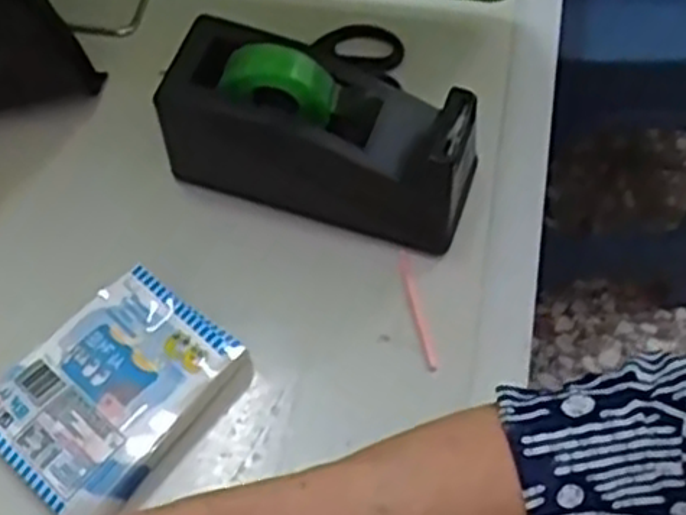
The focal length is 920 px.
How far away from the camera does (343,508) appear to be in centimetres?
31.9

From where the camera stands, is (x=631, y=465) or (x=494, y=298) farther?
(x=494, y=298)

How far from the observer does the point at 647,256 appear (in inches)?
45.68

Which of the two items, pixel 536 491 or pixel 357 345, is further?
pixel 357 345

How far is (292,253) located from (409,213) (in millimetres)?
64

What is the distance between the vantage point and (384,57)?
51.8 centimetres

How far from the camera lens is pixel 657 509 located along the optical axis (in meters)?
0.328

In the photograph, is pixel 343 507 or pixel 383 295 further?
pixel 383 295

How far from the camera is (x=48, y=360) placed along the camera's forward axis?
40.7cm

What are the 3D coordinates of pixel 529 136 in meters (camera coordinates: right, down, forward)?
(0.099, -0.064, 0.498)

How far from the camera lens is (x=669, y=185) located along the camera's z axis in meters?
1.286

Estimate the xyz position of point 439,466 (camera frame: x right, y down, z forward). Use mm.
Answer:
(34, 74, 328)

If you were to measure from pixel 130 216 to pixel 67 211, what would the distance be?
0.035 meters

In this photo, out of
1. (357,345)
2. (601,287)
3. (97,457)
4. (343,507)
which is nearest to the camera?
(343,507)

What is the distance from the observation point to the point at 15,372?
0.406m

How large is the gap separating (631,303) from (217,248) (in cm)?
82.2

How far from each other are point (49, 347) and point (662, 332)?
2.991ft

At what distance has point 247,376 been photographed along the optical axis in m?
0.435

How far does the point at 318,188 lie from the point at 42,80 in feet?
0.539

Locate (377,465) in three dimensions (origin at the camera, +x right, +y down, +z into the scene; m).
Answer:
(0.012, 0.074, 0.329)

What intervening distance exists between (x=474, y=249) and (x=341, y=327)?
80 millimetres

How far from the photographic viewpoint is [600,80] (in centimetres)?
87.3

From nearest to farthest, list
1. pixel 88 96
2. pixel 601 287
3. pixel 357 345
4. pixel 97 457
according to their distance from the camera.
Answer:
pixel 97 457
pixel 357 345
pixel 88 96
pixel 601 287
